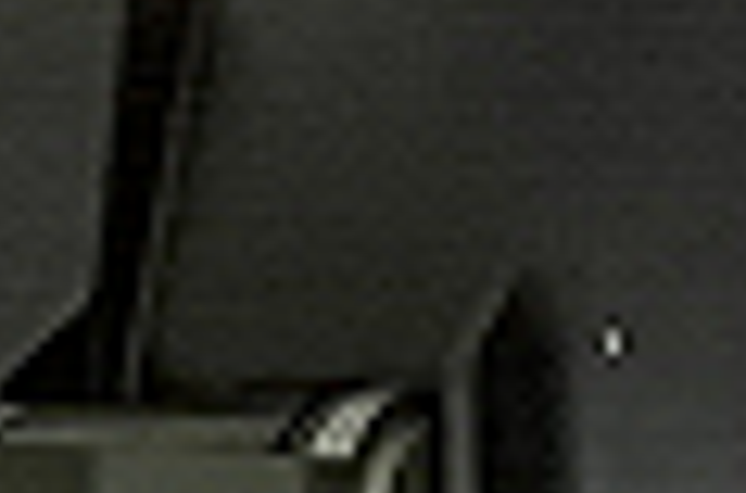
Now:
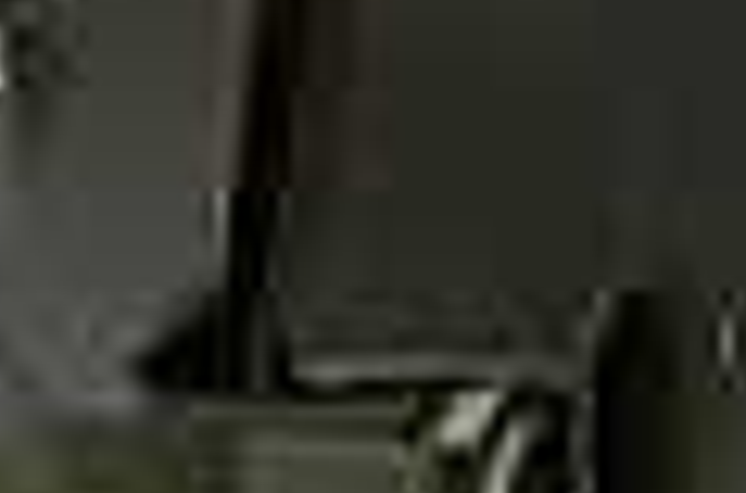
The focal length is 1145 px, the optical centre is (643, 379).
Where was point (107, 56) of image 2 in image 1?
out of view
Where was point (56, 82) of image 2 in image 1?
out of view
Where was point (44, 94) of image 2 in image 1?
out of view
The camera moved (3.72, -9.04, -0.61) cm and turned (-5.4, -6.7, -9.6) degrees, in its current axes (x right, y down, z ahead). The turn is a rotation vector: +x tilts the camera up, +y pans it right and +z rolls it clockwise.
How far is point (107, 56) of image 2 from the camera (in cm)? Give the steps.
In image 1: out of view, so can't triangulate
Estimated depth: about 56.7 cm
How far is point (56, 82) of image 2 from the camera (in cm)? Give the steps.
In image 1: out of view, so can't triangulate
Estimated depth: about 57.6 cm
